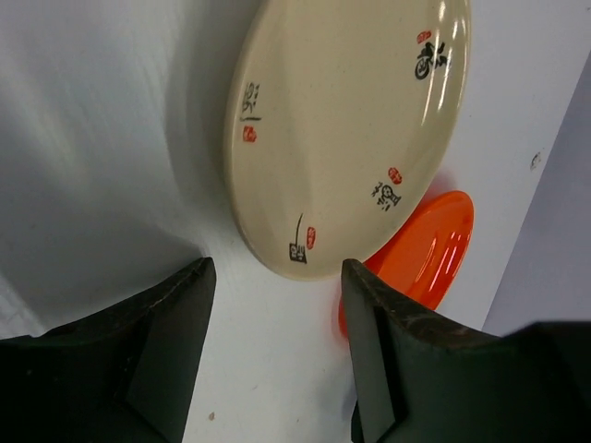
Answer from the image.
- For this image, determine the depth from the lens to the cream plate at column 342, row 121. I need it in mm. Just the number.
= 164
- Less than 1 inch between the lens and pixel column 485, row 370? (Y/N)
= N
